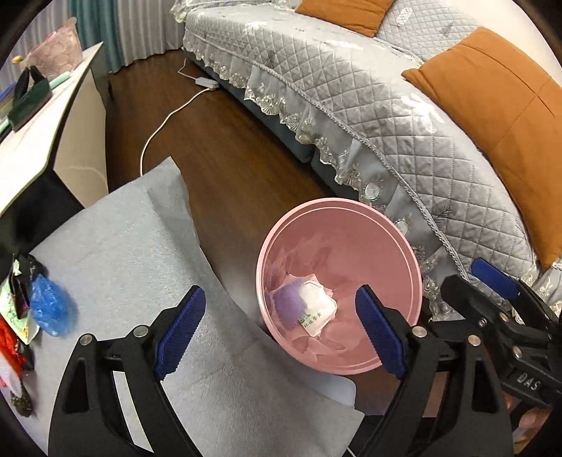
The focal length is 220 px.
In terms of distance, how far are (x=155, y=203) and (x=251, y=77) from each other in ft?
1.863

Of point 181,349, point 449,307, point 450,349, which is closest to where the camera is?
point 450,349

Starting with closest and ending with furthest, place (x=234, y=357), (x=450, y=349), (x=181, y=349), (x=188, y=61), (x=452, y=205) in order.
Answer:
1. (x=450, y=349)
2. (x=181, y=349)
3. (x=234, y=357)
4. (x=452, y=205)
5. (x=188, y=61)

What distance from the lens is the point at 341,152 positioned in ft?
1.542

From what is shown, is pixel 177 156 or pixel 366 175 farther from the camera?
pixel 177 156

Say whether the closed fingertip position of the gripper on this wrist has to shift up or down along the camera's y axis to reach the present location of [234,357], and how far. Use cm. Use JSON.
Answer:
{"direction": "down", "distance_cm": 8.7}

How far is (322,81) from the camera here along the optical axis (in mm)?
398

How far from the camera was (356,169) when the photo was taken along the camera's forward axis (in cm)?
46.1

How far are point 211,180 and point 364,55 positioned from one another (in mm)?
562

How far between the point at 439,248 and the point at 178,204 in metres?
0.478

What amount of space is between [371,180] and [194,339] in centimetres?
44.0

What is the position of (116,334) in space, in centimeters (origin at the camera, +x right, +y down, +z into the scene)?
(-17.3, 11.0, 15.7)

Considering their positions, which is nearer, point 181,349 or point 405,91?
point 181,349

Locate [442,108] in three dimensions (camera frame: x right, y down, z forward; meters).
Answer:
(0.318, -0.239, 0.289)

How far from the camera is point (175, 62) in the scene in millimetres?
1068

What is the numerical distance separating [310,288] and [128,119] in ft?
3.449

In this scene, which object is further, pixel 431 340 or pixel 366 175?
pixel 366 175

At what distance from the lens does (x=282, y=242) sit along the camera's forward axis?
12.44 inches

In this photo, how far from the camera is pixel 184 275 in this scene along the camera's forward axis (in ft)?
0.674

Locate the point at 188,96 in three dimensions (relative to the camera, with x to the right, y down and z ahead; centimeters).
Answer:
(-45.7, -65.1, 84.5)

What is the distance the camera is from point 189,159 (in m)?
0.659

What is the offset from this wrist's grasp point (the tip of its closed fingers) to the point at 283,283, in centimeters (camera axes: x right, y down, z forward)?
(0.5, 9.7, 38.8)

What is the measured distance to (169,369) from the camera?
0.063 meters

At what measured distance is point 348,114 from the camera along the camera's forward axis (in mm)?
393

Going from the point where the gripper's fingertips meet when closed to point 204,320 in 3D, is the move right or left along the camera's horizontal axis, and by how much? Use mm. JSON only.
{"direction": "left", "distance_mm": 75}

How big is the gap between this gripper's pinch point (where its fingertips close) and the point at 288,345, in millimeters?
127

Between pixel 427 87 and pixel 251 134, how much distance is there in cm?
62.3
